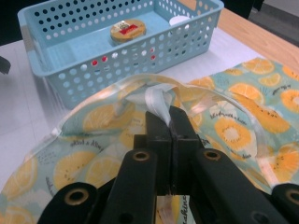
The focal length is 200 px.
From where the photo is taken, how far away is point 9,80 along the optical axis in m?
0.364

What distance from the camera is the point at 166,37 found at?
29.5 centimetres

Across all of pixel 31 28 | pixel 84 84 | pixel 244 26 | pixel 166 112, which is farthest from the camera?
pixel 244 26

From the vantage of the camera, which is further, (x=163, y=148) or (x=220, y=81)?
(x=220, y=81)

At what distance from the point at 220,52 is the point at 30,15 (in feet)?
1.161

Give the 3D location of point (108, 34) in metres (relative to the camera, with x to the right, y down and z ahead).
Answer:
(-0.087, -0.167, 0.431)

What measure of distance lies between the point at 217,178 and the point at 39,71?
0.821 feet

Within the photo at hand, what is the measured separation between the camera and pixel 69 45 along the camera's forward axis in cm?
41.4

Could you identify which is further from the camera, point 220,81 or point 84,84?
point 220,81

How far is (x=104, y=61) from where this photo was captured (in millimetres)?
270

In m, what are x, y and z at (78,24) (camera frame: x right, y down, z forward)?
(-0.149, -0.182, 0.417)

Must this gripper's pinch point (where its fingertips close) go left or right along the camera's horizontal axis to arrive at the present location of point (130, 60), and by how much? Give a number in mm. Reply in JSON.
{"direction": "left", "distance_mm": 34}

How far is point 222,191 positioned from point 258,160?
21.5 centimetres

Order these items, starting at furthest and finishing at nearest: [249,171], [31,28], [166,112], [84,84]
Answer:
1. [31,28]
2. [84,84]
3. [249,171]
4. [166,112]

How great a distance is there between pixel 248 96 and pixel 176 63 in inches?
5.05

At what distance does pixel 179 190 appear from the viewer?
80 mm

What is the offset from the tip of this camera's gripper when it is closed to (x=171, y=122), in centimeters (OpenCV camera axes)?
(0.3, -0.1, -1.9)

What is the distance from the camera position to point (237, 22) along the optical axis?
1.521ft

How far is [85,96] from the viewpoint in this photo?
0.983 feet

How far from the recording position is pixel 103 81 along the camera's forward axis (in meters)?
0.296

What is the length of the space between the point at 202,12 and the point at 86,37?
23.8 cm

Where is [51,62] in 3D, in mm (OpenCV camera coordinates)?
(-188, -96, 386)

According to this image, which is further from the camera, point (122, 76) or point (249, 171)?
point (122, 76)

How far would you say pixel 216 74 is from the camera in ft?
1.080

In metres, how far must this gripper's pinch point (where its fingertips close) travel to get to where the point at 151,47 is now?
0.208

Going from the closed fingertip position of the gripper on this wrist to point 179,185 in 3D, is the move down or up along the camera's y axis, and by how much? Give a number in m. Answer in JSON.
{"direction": "down", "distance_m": 0.022}

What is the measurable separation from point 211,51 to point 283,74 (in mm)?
122
